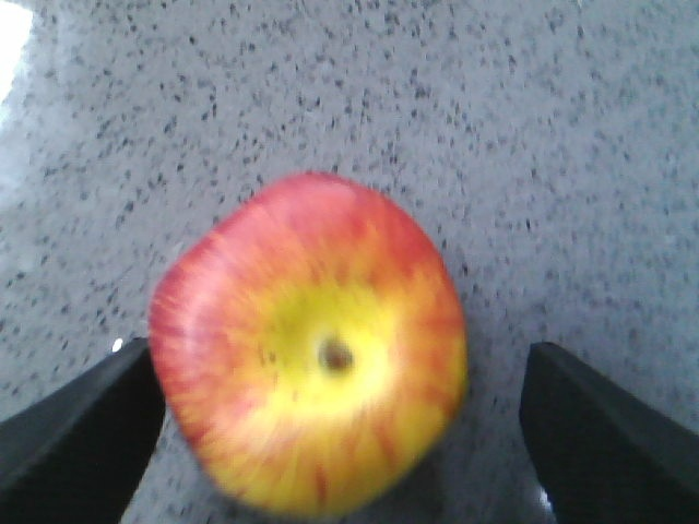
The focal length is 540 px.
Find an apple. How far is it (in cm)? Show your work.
Pixel: (307, 326)
Edges: (190, 444), (437, 251)
Span in the image = sqrt((437 - 190)^2 + (444 - 251)^2) = 313 px
Real span ≈ 6.9 cm
Depth = focal length * real span / span in the image = 540 * 6.9 / 313 = 11.9 cm
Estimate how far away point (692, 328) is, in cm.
20.1
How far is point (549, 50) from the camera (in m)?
0.198
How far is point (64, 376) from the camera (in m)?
0.162
